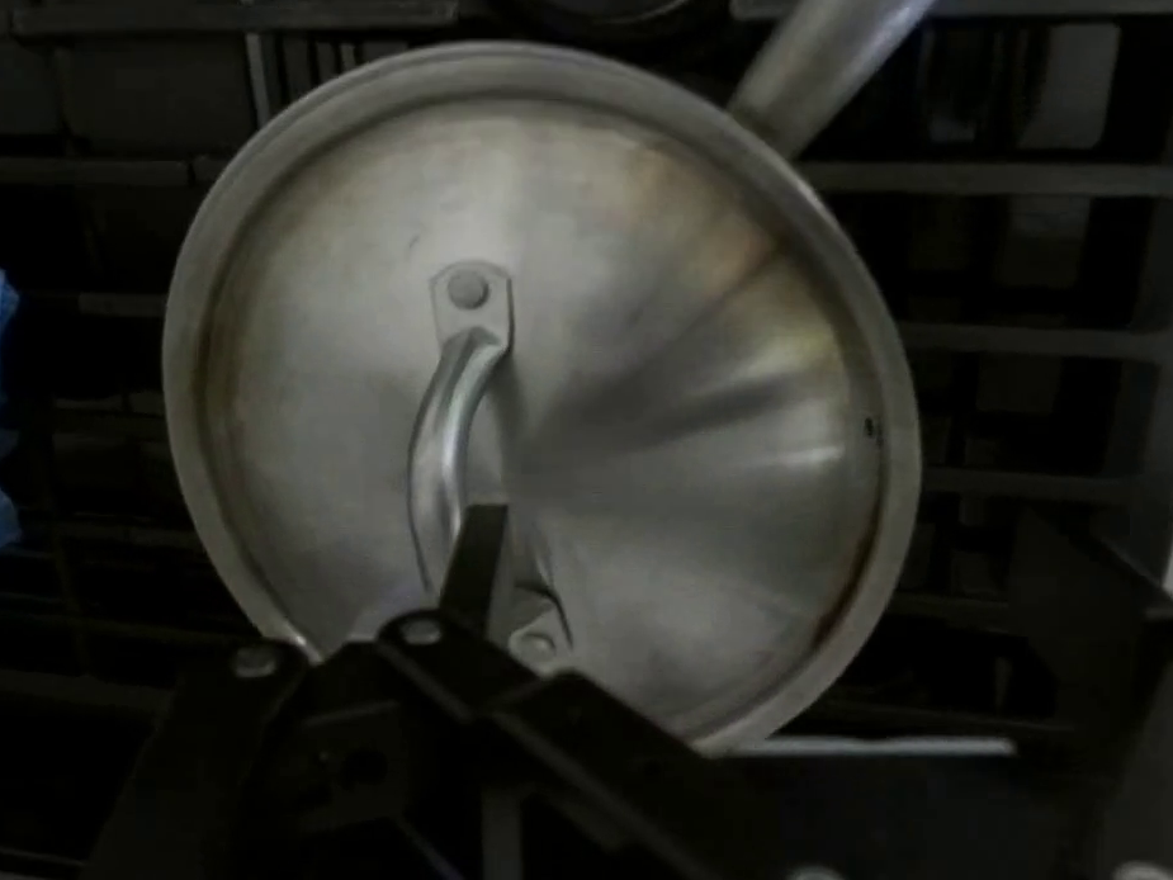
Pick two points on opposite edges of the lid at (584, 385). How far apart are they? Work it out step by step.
Real size ≈ 19.2 cm
Opposite edges: (173, 291), (917, 462)
Apparent size = √((917 - 173)² + (462 - 291)²) = 763 px
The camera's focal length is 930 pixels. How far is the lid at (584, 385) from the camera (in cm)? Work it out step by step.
Depth = focal length × real size / apparent size = 930 × 19.2 / 763 = 23.4 cm
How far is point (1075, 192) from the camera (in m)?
0.280
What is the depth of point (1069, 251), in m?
0.324
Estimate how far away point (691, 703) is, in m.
0.246
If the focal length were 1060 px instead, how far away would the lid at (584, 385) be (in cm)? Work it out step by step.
Depth = focal length × real size / apparent size = 1060 × 19.2 / 763 = 26.7 cm
